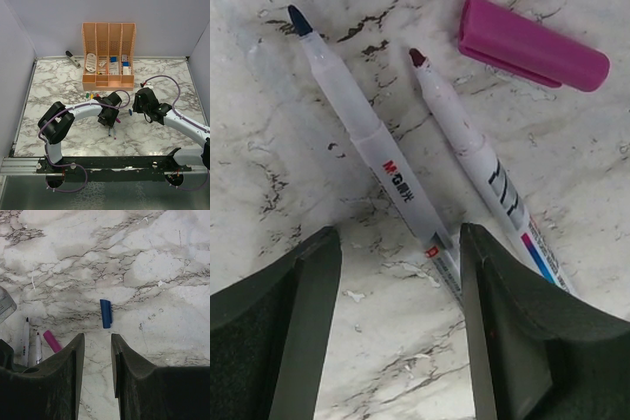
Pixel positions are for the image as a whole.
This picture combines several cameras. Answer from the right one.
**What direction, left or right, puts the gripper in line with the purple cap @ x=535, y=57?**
Right.

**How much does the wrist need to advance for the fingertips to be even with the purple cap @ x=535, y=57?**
0.013 m.

